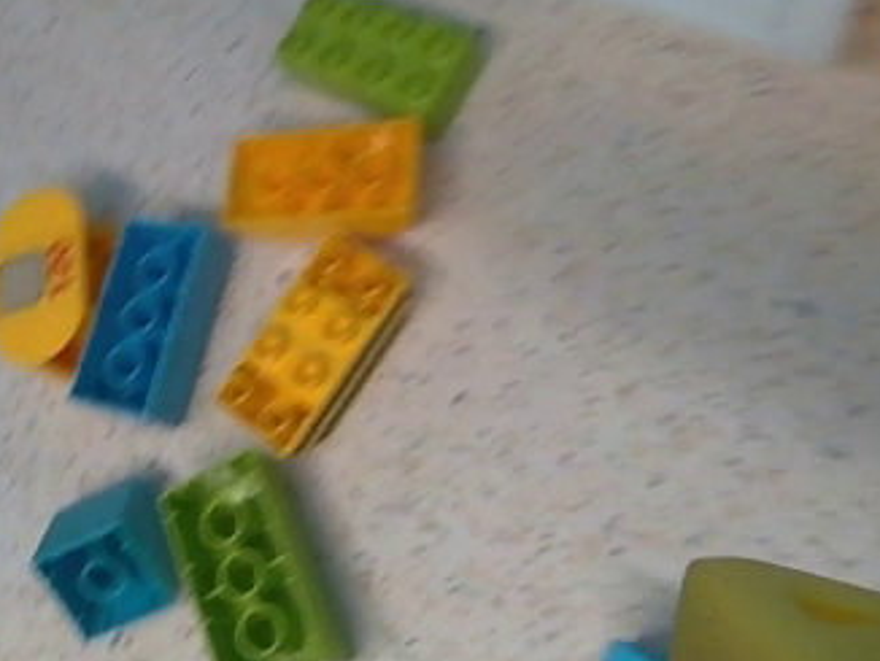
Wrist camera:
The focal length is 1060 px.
Q1. Would light from a torch held at the blue lego at pixel <144, 352> have to travel right or left across the picture to reach the short green brick at pixel <384, 55>?
A1. right

Q2. If I tell a helper to swap the blue lego at pixel <144, 352> with the short green brick at pixel <384, 55>, in which direction would they carry the blue lego at pixel <144, 352> across the image, right or left?
A2. right

Q3. Using screen coordinates where y increases downward, is the dy needed to move a cursor from the blue lego at pixel <144, 352> to the short green brick at pixel <384, 55> negative or positive?
A3. negative

